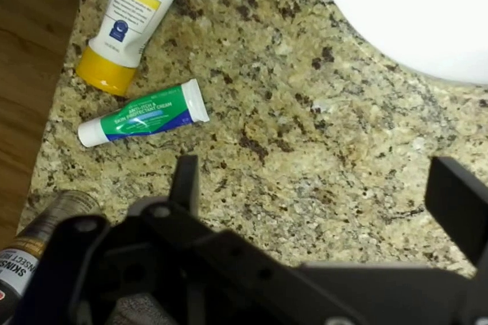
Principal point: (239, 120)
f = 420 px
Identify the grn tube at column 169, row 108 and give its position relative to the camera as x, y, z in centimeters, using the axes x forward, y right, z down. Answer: (36.2, -5.8, -1.0)
